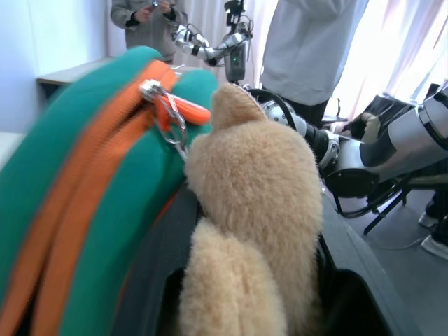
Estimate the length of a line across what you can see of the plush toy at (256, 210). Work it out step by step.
Actual size ≈ 2.8 cm
Edges: (203, 209), (322, 212)
Size in the image = √((322 − 203)² + (212 − 209)²) = 119 px
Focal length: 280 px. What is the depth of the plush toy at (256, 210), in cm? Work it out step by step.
Depth = focal length × actual size ÷ size in the image = 280 × 2.8 ÷ 119 = 6.6 cm
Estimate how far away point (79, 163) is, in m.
0.08
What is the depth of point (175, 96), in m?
0.10
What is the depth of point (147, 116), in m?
0.09
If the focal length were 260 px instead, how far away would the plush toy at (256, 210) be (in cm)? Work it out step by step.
Depth = focal length × actual size ÷ size in the image = 260 × 2.8 ÷ 119 = 6.1 cm
